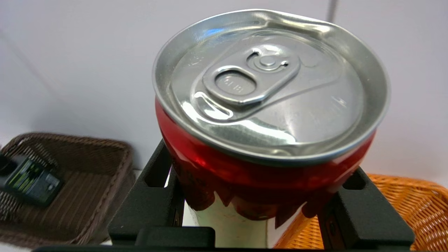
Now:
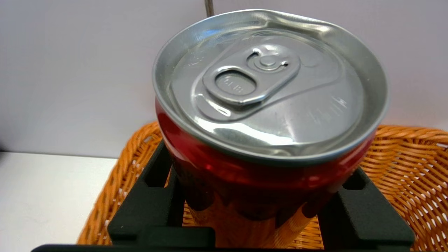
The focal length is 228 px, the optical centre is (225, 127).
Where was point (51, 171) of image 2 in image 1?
hidden
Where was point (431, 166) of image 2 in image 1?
[429, 203]
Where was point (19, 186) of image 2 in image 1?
hidden
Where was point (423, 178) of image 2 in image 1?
[424, 210]
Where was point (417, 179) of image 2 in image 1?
[421, 210]
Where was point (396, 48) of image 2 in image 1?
[404, 142]
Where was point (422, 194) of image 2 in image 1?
[424, 220]
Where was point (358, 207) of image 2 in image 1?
on the gripper
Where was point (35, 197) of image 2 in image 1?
hidden
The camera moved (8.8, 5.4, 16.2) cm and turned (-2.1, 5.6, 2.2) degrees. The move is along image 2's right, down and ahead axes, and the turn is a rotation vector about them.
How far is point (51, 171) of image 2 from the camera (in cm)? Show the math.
Same point in image 1: hidden, so can't triangulate
Depth by eye: about 31.0 cm
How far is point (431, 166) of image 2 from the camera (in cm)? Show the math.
Same point in image 1: (429, 203)
Lens distortion: small
With the camera's turn undone = (429, 203) rotated by (2.1, -5.6, -2.2) degrees = (393, 182)
Parallax in x = 393 - 431 = -38 px
Pixels from centre = 393 - 225 = 168 px
Depth = (focal length * move right - pixels from centre * move ahead) / parallax = (228 * 8.8 - 168 * 16.2) / (-38) = (2006.4 - 2721.6) / (-38) = -715.2 / (-38) = 18.8 cm
